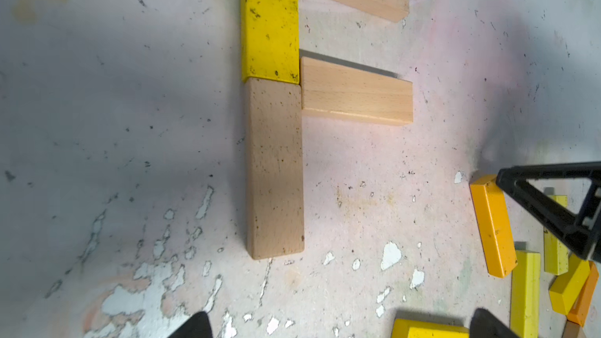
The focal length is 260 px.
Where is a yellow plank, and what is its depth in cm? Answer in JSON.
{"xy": [488, 198], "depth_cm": 23.8}
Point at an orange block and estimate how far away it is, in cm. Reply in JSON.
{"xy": [577, 315], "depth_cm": 34.2}
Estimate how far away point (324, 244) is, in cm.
17.0
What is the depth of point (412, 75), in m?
0.213
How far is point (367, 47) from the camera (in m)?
0.191
